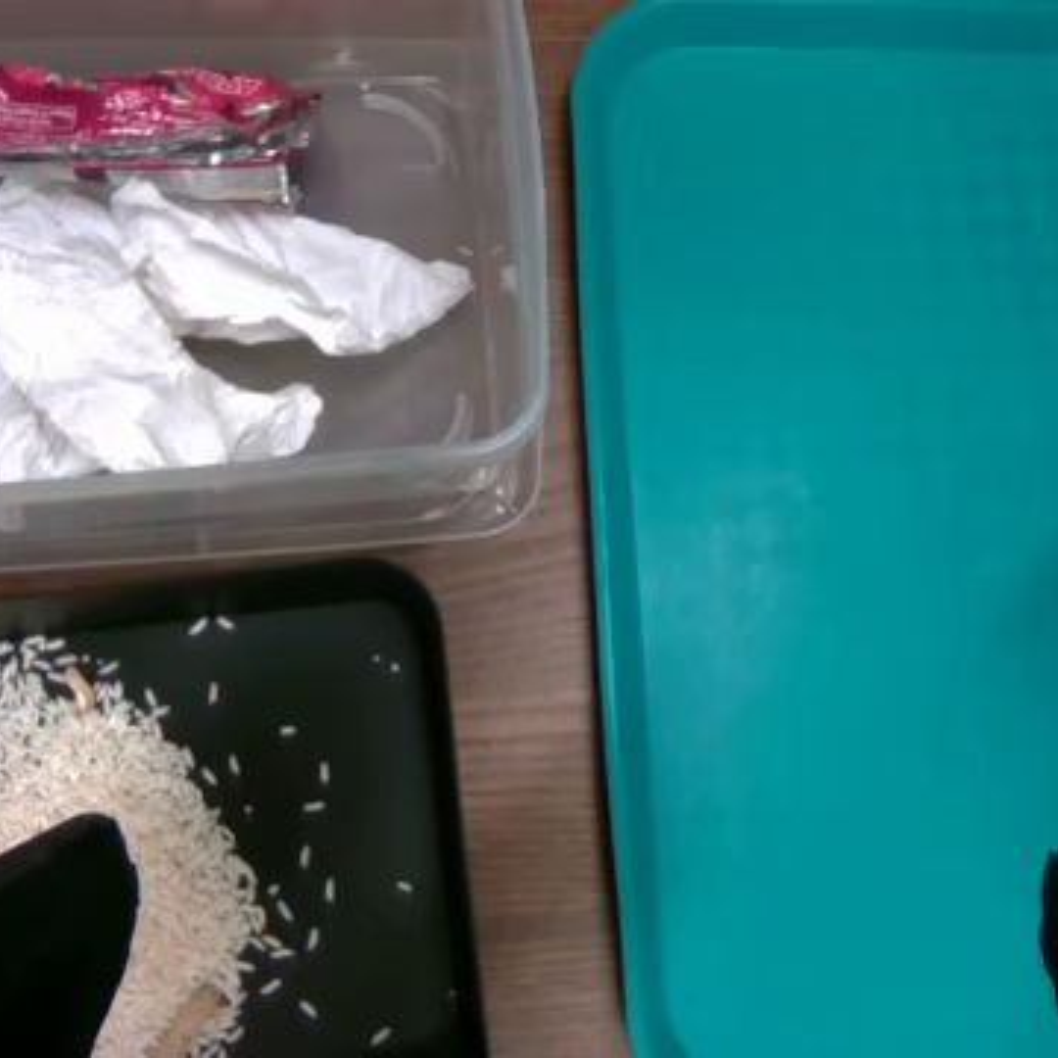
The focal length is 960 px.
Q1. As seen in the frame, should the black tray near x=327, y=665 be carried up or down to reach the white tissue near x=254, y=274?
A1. up

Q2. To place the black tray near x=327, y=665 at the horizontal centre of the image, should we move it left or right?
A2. right

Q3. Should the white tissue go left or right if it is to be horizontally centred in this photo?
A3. right

